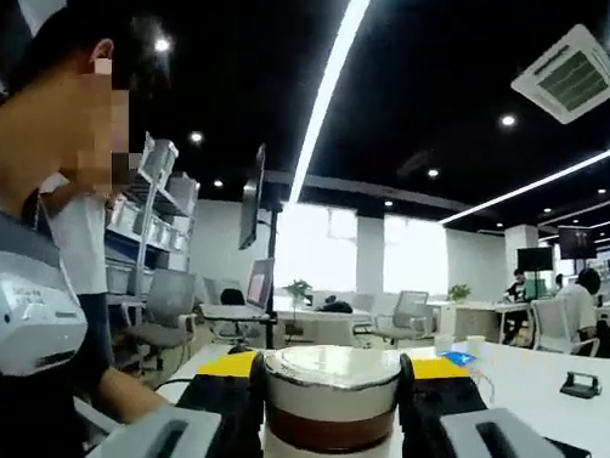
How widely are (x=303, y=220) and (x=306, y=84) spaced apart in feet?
9.608

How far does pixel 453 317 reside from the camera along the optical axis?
3.141 m

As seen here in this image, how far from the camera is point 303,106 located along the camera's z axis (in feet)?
8.861

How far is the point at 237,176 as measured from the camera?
4388 mm

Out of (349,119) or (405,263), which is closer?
(349,119)

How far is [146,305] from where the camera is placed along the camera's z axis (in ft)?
5.948

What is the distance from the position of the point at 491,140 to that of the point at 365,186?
2.275m

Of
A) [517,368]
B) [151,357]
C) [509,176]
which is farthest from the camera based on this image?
[509,176]

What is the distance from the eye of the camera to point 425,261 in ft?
16.200

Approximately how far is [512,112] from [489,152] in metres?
0.895

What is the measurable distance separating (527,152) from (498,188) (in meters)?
1.269

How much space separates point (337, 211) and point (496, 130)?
11.028ft

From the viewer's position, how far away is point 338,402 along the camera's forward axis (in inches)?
3.00

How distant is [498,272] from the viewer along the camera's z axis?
4685mm

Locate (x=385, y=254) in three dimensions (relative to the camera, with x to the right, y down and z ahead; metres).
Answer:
(1.605, 0.502, 4.915)

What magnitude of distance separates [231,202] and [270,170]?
45.61 inches

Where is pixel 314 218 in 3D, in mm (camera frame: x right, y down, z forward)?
(178, -215, 5015)

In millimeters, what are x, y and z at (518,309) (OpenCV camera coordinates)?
(3018, 1114, 2579)

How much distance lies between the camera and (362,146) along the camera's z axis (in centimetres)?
333.9

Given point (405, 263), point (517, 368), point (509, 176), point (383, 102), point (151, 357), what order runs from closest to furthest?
point (517, 368)
point (151, 357)
point (383, 102)
point (509, 176)
point (405, 263)

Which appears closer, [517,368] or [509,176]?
[517,368]

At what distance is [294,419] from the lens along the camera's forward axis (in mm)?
79
